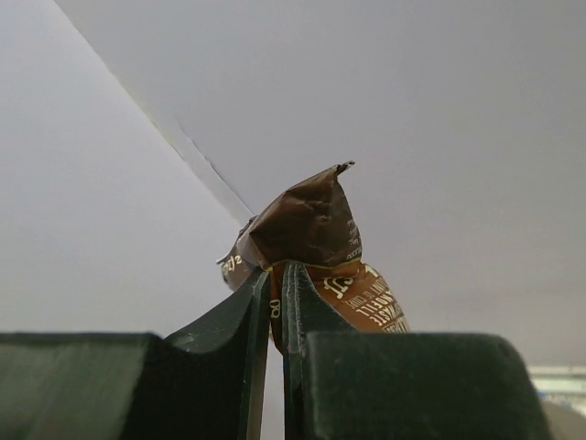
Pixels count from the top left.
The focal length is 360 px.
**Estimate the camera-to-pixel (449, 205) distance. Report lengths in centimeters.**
40.4 cm

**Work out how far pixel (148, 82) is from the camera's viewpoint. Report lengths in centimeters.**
40.1 cm

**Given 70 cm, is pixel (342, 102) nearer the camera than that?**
yes

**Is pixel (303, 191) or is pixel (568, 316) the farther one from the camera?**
pixel (568, 316)

